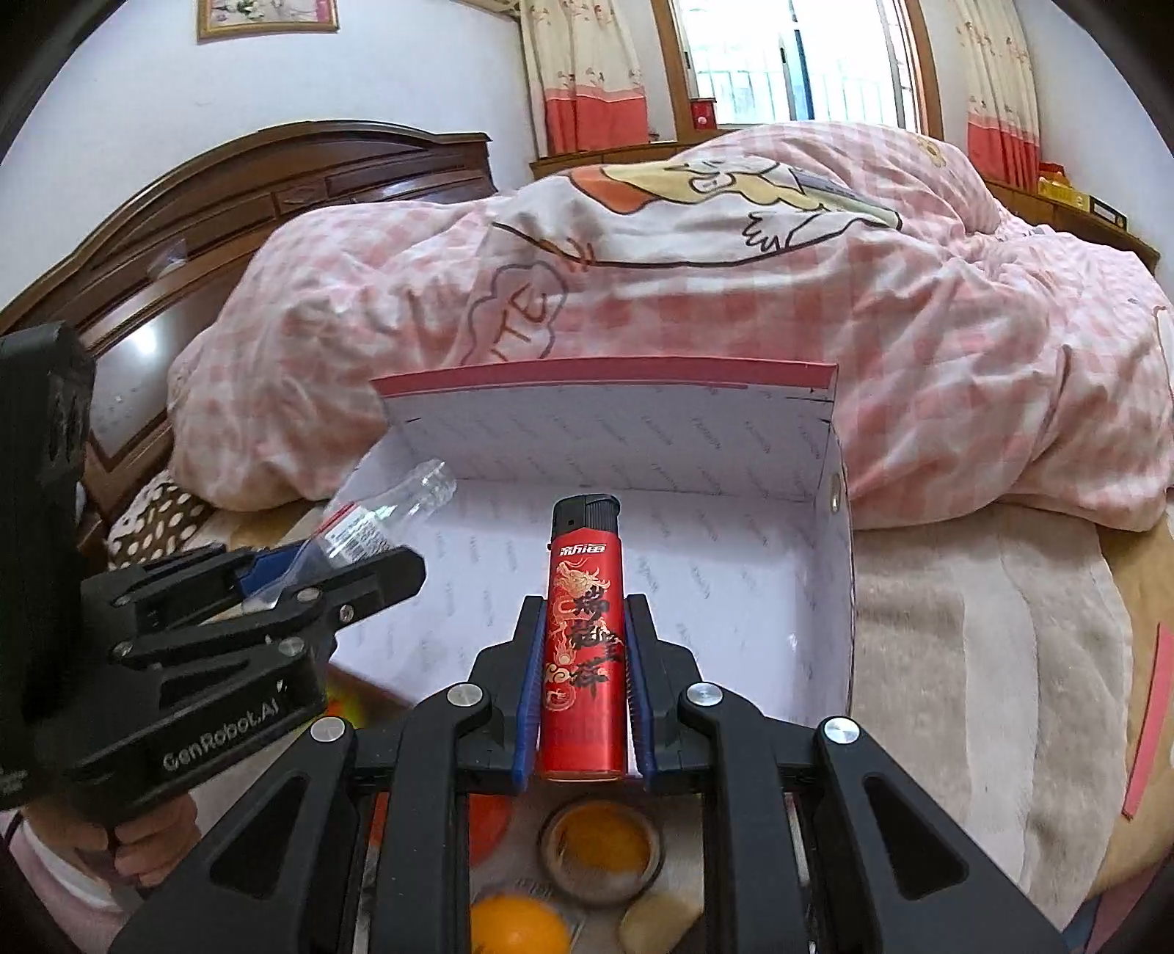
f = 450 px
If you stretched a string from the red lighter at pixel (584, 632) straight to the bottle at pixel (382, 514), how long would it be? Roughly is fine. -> 9 cm.
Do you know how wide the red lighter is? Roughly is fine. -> 2 cm.
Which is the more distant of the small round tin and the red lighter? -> The small round tin.
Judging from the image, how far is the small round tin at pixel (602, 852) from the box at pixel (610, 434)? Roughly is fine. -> 20 cm.
